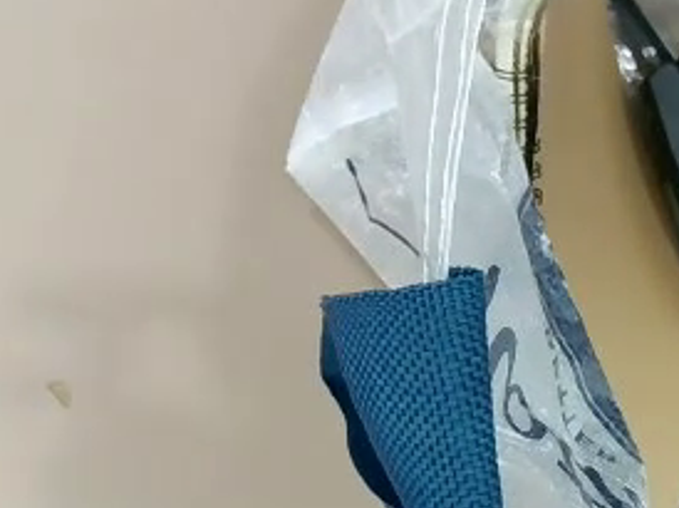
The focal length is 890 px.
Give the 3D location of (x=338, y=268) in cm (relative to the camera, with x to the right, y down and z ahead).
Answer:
(-0.1, 0.6, 39.0)

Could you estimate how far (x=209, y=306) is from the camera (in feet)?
1.272

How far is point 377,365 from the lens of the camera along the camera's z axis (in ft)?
0.451

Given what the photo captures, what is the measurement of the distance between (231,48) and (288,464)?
18.5 cm

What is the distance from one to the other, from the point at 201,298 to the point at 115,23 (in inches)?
5.17

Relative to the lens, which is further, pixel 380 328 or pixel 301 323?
pixel 301 323

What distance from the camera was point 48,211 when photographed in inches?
15.31

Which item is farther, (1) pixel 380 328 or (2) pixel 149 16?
(2) pixel 149 16

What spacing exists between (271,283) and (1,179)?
134 millimetres

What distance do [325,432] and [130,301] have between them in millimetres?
104

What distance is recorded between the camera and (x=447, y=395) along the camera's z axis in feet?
0.434

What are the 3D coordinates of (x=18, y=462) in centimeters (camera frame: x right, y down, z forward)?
(-14.8, 8.7, 38.2)

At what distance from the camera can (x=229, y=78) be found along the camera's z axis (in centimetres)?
39.3

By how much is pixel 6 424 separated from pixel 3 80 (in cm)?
15.4

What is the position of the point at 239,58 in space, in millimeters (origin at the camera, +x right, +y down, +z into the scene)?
(-46, -87, 394)

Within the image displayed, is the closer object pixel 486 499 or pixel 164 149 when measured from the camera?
pixel 486 499

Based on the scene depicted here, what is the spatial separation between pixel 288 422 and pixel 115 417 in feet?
0.255

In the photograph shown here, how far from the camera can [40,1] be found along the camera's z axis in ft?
1.291

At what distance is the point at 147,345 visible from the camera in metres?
0.387

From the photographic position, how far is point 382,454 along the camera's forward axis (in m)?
0.136

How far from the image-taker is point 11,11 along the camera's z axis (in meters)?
0.393
